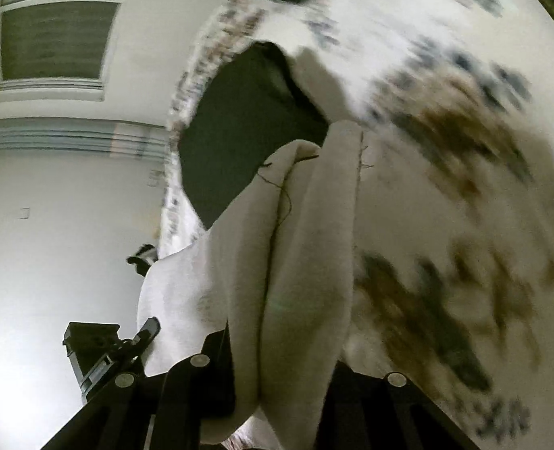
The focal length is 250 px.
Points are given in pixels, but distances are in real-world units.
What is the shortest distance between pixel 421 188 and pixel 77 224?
2.152m

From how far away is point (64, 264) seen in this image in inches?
53.21

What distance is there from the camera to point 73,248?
143.6cm

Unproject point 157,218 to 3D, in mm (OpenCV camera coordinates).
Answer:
(-1026, -70, 1943)

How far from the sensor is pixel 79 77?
1.101m

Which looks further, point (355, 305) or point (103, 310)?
point (103, 310)

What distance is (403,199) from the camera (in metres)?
0.226

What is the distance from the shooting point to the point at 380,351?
225mm

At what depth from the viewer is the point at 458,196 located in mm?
181

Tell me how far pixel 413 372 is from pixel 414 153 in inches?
8.80

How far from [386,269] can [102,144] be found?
205.9 cm

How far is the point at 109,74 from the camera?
1.106 metres

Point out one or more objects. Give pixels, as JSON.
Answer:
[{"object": "window", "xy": [48, 35]}]

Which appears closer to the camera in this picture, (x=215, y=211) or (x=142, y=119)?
(x=215, y=211)

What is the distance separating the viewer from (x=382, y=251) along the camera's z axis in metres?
0.241

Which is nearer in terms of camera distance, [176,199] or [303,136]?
[303,136]

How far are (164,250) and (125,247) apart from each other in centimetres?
120.3

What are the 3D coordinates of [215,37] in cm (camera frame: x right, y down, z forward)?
(-18.4, -62.4, 62.0)
